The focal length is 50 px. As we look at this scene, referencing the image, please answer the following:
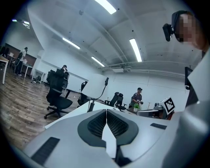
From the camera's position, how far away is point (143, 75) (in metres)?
2.98

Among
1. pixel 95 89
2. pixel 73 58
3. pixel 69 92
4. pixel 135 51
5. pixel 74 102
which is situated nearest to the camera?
pixel 95 89

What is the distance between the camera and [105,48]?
2764 millimetres

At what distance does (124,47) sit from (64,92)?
4.26m

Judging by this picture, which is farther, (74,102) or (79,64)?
(79,64)

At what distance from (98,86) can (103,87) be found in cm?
3.2

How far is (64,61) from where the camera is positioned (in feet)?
9.96

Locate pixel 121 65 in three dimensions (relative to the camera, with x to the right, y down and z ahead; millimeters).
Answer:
(1134, -1328, 3354)

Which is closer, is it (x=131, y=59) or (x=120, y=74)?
(x=131, y=59)

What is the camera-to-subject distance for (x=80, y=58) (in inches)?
146.08

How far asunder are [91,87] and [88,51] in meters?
3.70

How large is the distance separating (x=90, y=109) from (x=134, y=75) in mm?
3856

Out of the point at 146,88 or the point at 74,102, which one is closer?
the point at 74,102

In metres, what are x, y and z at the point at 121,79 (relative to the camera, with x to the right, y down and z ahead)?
(1.286, -0.381, 3.925)

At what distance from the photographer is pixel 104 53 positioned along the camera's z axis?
125.29 inches

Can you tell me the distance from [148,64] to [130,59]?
121.0cm

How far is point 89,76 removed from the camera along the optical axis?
4491 millimetres

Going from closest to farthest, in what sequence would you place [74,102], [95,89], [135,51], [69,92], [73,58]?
[95,89] < [69,92] < [135,51] < [74,102] < [73,58]

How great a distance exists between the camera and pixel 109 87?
436.5 cm

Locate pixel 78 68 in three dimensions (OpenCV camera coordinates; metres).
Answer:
(-2.237, -1.283, 3.806)

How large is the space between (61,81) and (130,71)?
12.166ft

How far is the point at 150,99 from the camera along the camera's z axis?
2.31 m

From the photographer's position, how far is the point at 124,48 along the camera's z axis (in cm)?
239.8
